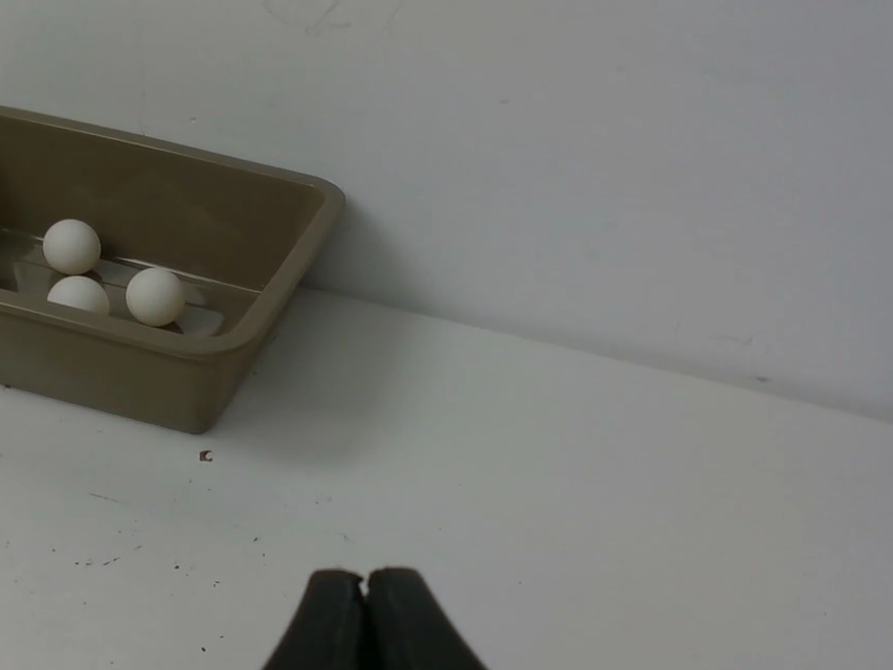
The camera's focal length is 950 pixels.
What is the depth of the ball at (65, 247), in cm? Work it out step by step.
True size: about 4.0 cm
Opposite edges: (42, 247), (101, 247)
Apparent size = 101 - 42 = 59 px
Depth = focal length * true size / apparent size = 950 * 4.0 / 59 = 64.4 cm
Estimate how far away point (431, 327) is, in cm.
70.1
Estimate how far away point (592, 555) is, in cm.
53.4
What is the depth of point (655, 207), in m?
0.62
